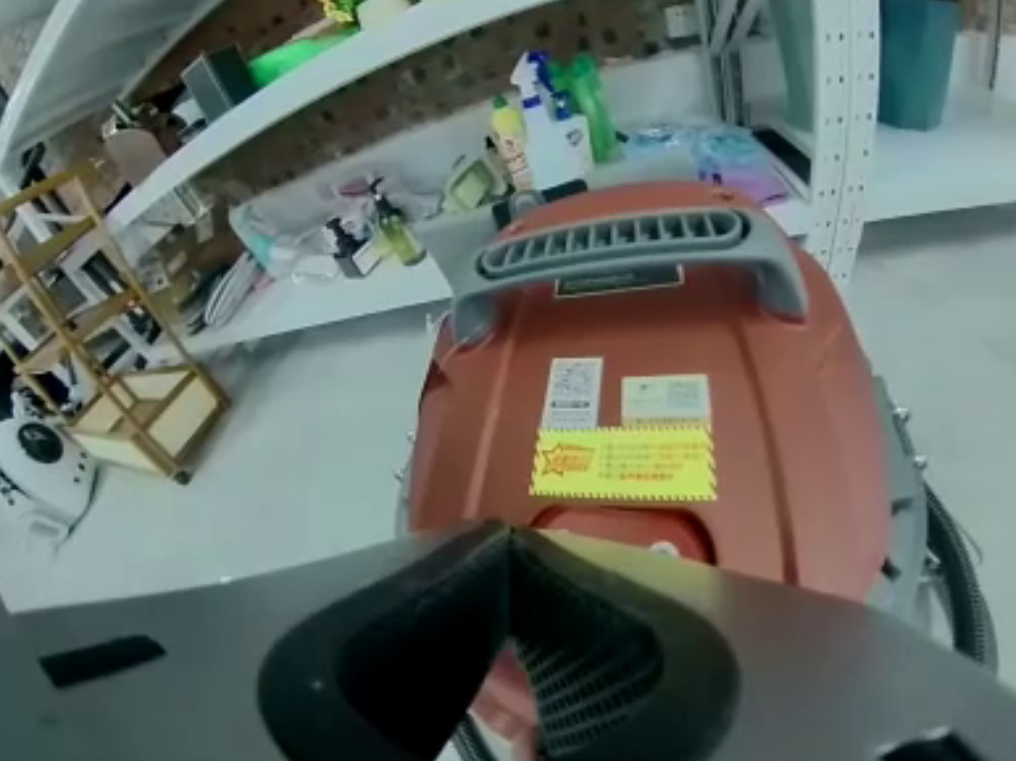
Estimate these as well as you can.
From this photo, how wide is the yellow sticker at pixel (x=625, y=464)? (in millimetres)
26 mm
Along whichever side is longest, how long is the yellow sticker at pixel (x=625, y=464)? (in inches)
2.5 in
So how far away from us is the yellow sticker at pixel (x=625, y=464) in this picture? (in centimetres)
13.0 cm
